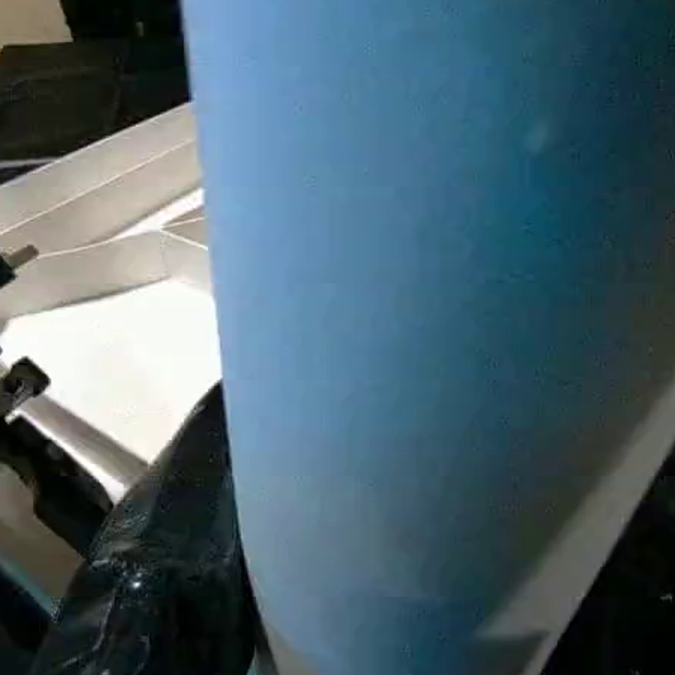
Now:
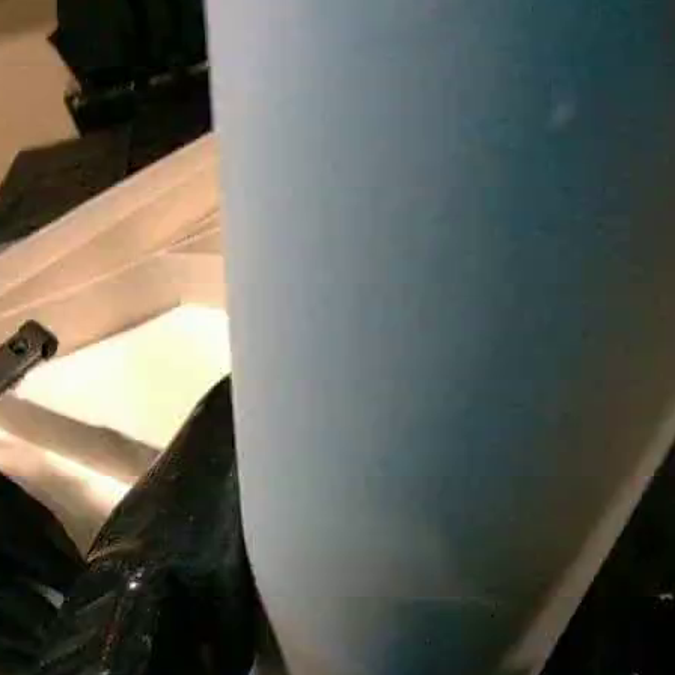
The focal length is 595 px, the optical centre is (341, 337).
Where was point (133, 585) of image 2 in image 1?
on the gripper
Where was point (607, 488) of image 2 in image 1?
on the gripper
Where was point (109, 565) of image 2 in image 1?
on the gripper
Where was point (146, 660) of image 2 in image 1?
on the gripper
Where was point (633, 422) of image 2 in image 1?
on the gripper
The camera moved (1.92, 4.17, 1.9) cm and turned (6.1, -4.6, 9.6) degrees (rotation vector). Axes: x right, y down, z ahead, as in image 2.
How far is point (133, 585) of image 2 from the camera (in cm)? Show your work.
In image 1: it moves with the camera, so can't triangulate
Depth by eye ≈ 6.7 cm
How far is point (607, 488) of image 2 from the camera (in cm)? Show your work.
In image 1: it moves with the camera, so can't triangulate
Depth by eye ≈ 5.7 cm
